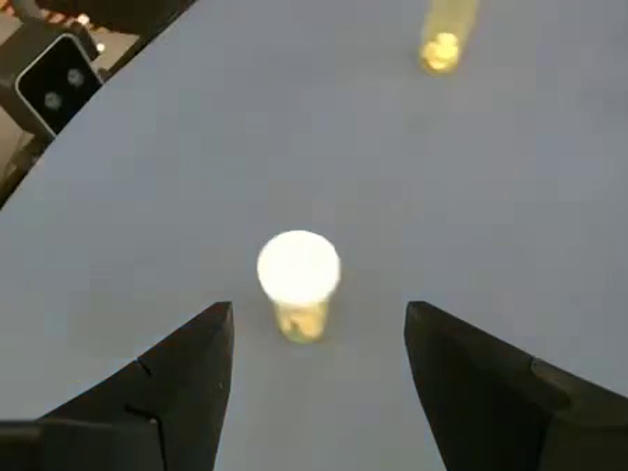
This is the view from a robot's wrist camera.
**Question:** To keep the white cap at (x=297, y=264) from colliding with the pale yellow bottle at (x=444, y=37), which sideways direction in the image should it not be moved, left or right?
**Answer:** right

**Question:** Is it correct to say that the pale yellow bottle at (x=444, y=37) sits nearer to the camera than the white cap at (x=297, y=264)?
**Answer:** no

**Question:** Measuring each object's horizontal distance from the right edge of the image, which is farther, the white cap at (x=297, y=264) or the pale yellow bottle at (x=444, y=37)?
**Answer:** the white cap

